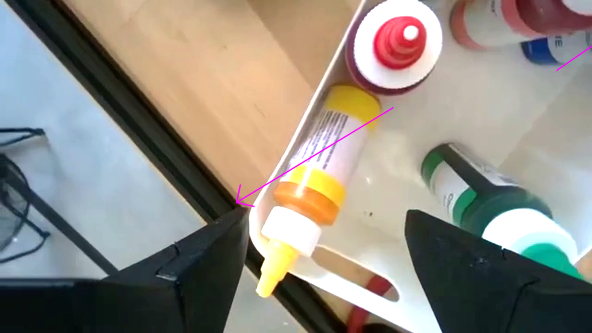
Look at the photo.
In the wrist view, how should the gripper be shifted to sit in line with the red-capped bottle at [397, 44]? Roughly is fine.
Right: 2 cm, up: 6 cm.
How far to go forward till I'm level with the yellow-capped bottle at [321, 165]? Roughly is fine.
Approximately 4 cm.
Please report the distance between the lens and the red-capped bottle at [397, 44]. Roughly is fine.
Approximately 9 cm.
